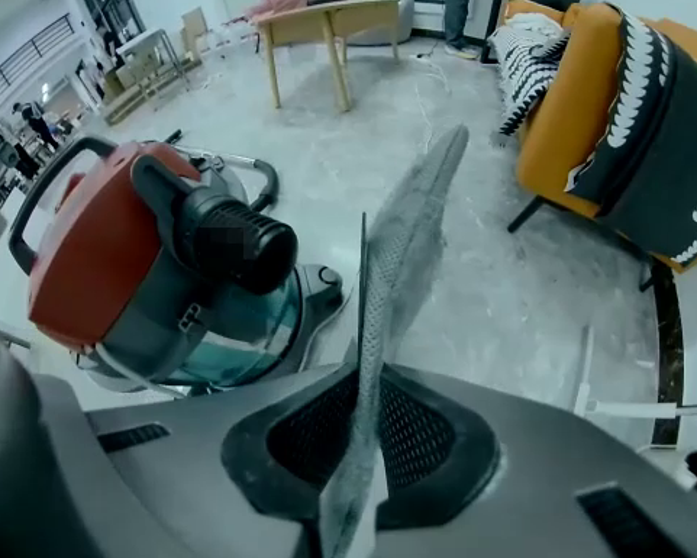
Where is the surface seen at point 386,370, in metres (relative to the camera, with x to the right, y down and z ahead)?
(0.017, 0.042, 0.096)

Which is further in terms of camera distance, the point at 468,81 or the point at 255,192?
the point at 468,81

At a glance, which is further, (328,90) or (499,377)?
(328,90)

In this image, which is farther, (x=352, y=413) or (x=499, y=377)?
(x=499, y=377)

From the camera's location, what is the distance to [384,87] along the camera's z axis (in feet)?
3.010

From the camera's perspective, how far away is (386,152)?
688 millimetres

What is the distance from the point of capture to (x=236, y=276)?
12.1cm

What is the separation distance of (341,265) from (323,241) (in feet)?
0.294

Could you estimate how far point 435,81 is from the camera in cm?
91.7

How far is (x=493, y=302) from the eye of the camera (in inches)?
17.83

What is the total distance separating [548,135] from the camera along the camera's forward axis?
26.4cm

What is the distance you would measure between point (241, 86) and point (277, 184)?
4.789 feet

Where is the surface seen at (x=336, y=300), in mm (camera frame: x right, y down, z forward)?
(-26, 49, 489)

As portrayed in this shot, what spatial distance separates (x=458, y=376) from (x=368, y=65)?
179.9 centimetres

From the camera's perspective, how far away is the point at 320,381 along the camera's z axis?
0.083 meters

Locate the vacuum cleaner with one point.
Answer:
(129, 264)

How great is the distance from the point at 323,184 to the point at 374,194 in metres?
0.171

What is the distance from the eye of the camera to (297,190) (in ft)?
2.180
